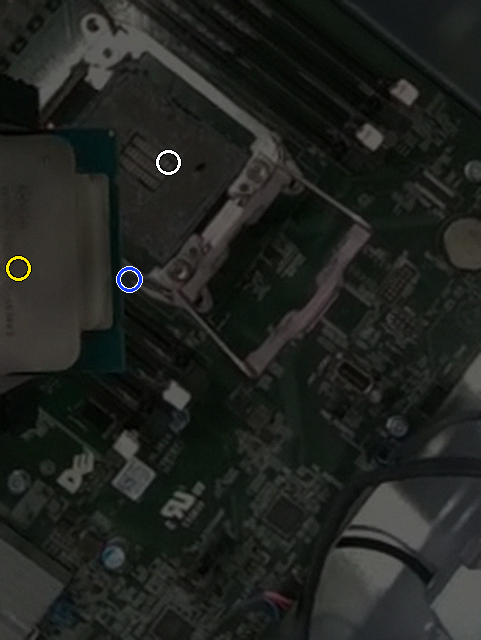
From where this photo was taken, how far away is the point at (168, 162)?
~31.7cm.
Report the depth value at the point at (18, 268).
~15.9cm.
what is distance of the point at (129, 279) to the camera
~32.5cm.
